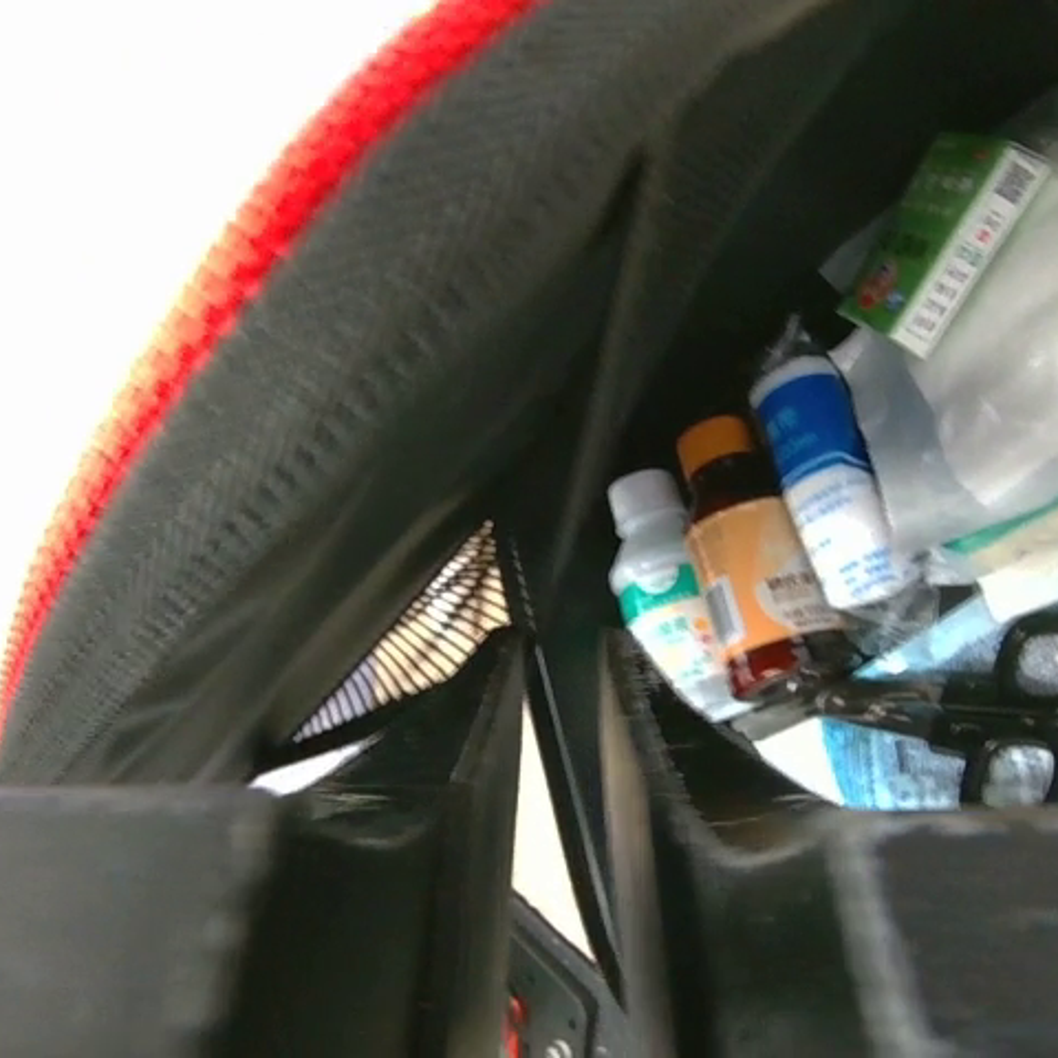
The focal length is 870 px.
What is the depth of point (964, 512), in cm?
23.5
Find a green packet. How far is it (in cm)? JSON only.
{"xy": [966, 197], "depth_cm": 20.6}
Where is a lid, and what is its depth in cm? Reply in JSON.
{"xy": [717, 439], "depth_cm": 31.2}
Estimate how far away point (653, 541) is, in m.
0.336
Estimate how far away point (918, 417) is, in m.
0.244
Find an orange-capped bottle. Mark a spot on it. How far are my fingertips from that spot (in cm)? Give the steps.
Where the fingertips would meet: pixel (562, 647), depth ~ 14.9 cm
Orange-capped bottle: pixel (781, 638), depth ~ 28.3 cm
Ahead = object depth - fingertip depth = 28.3 - 14.9 = 13.4 cm
Right of the fingertips ~ 7.0 cm
Down from the fingertips ~ 1.3 cm
Distance = sqrt(ahead**2 + right**2 + down**2) = sqrt(13.4**2 + 7.0**2 + 1.3**2) = 15.2 cm
